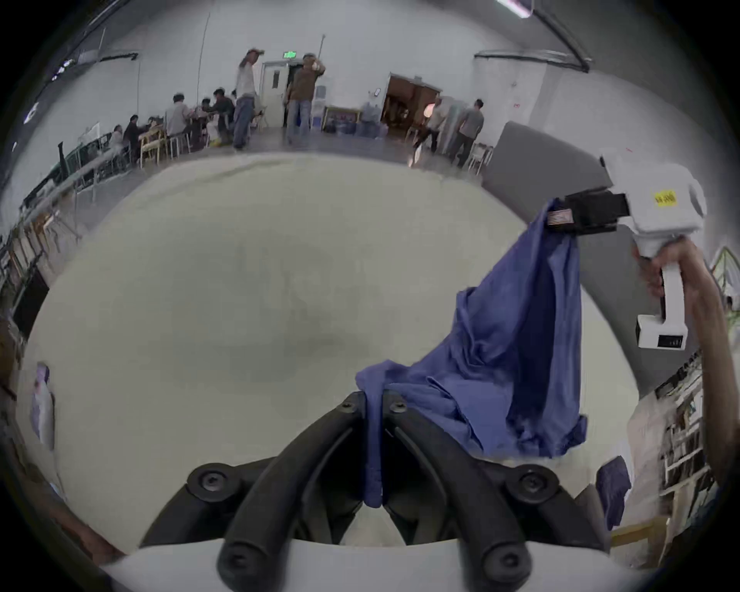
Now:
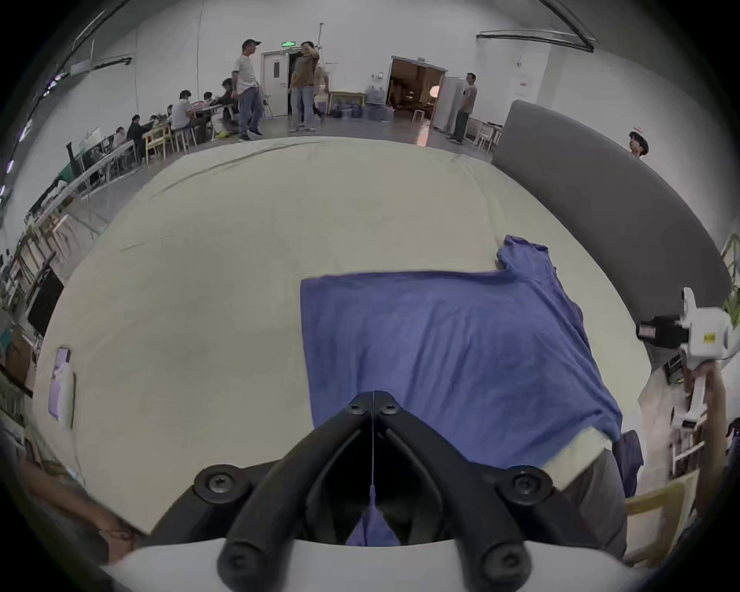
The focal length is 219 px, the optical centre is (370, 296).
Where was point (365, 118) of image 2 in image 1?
[358, 134]
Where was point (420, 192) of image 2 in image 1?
[408, 217]
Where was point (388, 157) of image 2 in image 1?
[377, 178]
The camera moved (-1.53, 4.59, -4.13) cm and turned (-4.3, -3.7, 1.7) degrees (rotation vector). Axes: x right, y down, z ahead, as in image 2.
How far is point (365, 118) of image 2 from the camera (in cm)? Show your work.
In image 1: (358, 134)
Lens distortion: too large to triangulate
Depth by eye ≈ 449.0 cm
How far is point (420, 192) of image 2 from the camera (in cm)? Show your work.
In image 1: (408, 217)
Lens distortion: too large to triangulate
Depth by eye ≈ 61.0 cm
